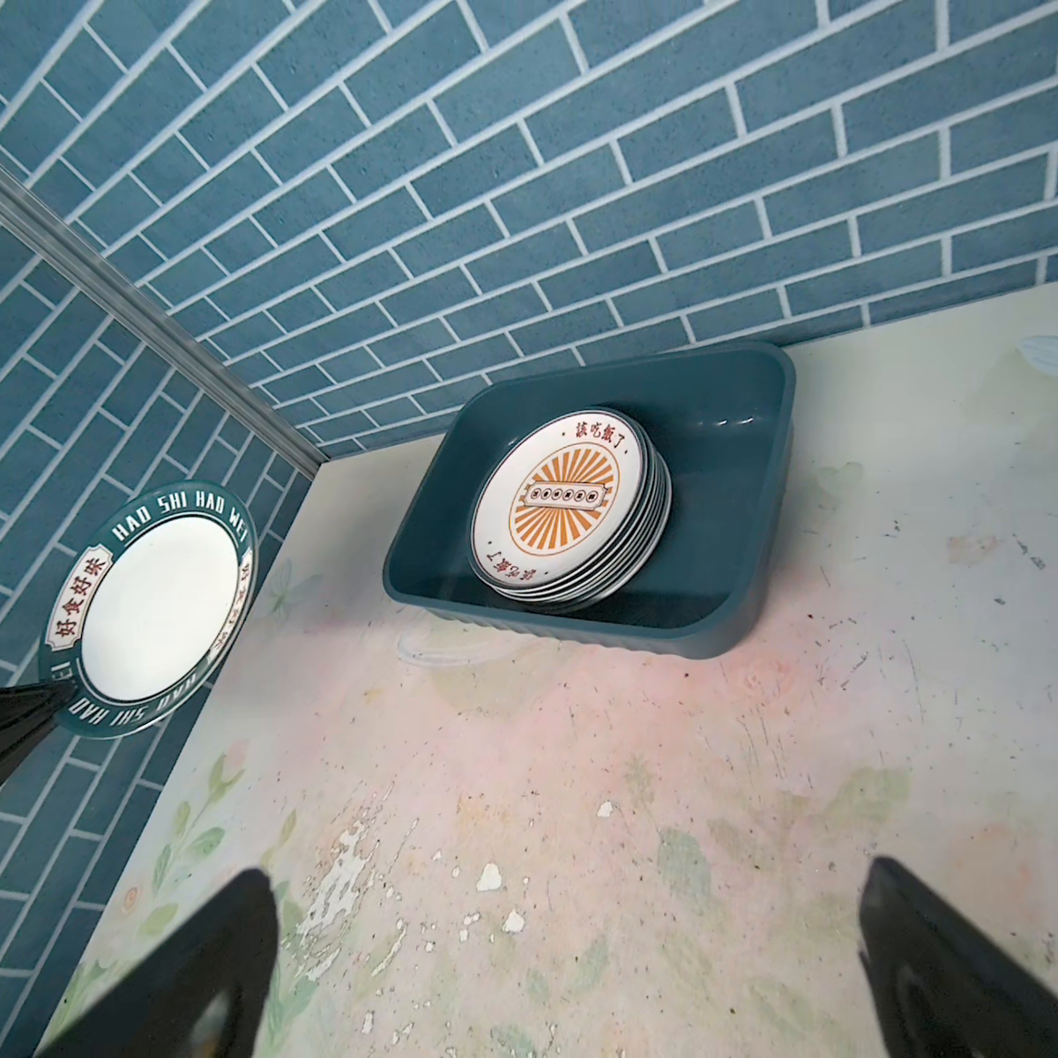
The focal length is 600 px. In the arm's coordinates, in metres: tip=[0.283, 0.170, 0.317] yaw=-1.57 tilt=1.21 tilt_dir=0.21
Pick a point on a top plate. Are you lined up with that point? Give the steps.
Top plate: at (563, 490)
Going straight down, the gripper lands at: (844, 1014)
Error right in the picture ≈ -0.121 m
Error up in the picture ≈ 0.351 m
Picture right, in the arm's axes = (cos(yaw), sin(yaw)) = (cos(-1.57), sin(-1.57)) = (0.001, -1.000)
Picture up, in the arm's axes = (-sin(yaw), cos(yaw)) = (1.000, 0.001)
Move = error right * picture right + error up * picture up = -0.121 * (0.001, -1.000) + 0.351 * (1.000, 0.001) = (0.351, 0.121) m
Goal = tip + move = (0.283, 0.170) + (0.351, 0.121) = (0.634, 0.291) m
Distance to move = sqrt(0.351^2 + 0.121^2) = 0.371 m
Lined up (within 0.02 m)? 0.371 >= 0.02, so no
